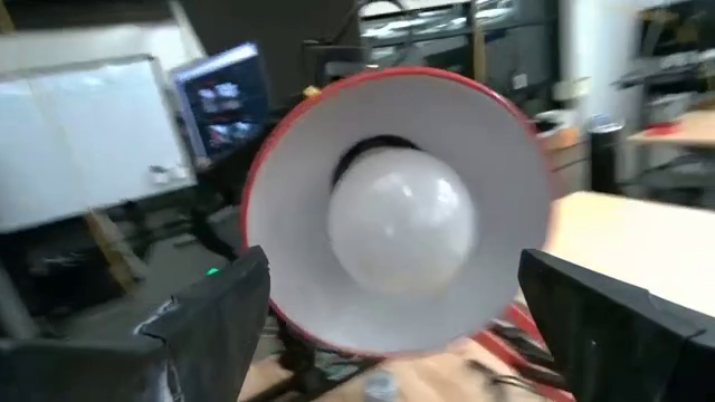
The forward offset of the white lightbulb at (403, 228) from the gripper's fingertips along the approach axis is 3.7 centimetres.
